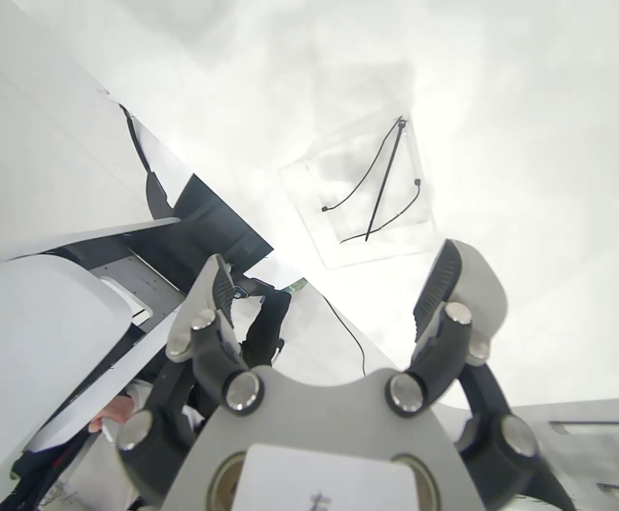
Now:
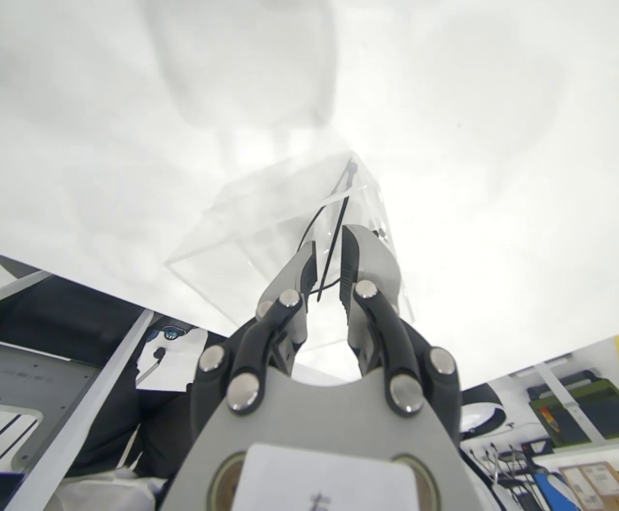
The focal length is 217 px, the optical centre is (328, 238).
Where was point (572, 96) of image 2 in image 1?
out of view
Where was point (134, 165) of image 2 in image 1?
[268, 115]
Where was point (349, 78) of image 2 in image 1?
[412, 55]
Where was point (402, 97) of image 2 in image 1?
[450, 68]
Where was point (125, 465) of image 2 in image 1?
hidden
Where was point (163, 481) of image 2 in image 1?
[201, 417]
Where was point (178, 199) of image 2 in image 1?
[285, 141]
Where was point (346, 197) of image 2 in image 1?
[397, 149]
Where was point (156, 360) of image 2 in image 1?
hidden
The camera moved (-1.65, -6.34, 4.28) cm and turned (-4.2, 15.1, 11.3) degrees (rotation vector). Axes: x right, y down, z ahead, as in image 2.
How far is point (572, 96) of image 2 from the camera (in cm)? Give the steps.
In image 1: out of view, so can't triangulate
Estimated depth ≈ 9.9 cm
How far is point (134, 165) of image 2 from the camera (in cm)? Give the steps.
In image 1: (268, 115)
Lens distortion: small
Corrected for the turn = (268, 115) rotated by (4.2, -15.1, -11.3) degrees = (164, 97)
Parallax in y = 97 - 165 = -68 px
Pixels from centre = 97 - 238 = -141 px
Depth = (focal length × move down - pixels from centre × move ahead) / parallax = (217 × (-6.34) - (-141) × 4.28) / (-68) = (-1375.78 - (-603.48)) / (-68) = -772.3 / (-68) = 11.4 cm
